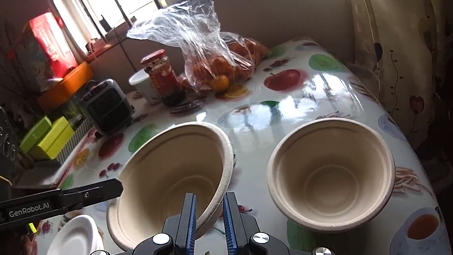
### If the image were flipped top to bottom before planning, on which side, left or right, would the red-lidded jar appear? Answer in JSON.
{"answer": "left"}

### Which of the image's two halves, right or left, should you print if you want the beige paper bowl seen at 331,171 in the print? Answer in JSON.
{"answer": "right"}

### If the robot kept only the left half of the image, would the red-lidded jar still be visible? Answer in JSON.
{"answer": "yes"}

